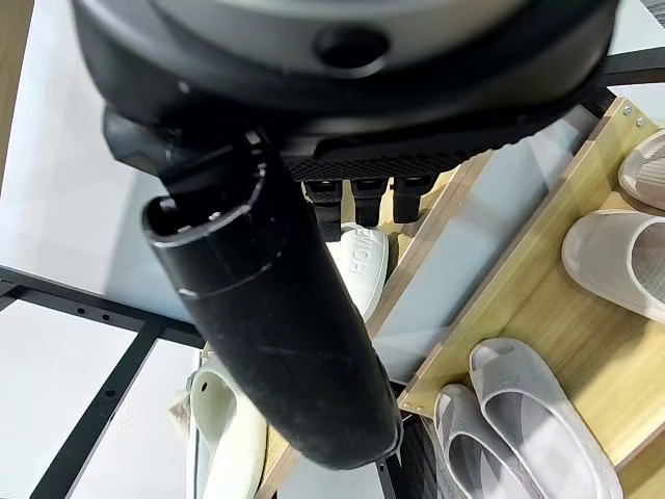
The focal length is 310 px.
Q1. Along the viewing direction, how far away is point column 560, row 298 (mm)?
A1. Close to 443 mm.

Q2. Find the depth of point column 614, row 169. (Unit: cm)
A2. Depth: 41.2 cm.

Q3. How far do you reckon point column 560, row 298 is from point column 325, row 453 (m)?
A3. Around 0.491 m, point to point.

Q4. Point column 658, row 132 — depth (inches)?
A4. Maybe 14.9 in.

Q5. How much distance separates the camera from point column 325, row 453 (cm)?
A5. Roughly 7.6 cm.

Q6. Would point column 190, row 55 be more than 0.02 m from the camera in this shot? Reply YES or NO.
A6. YES

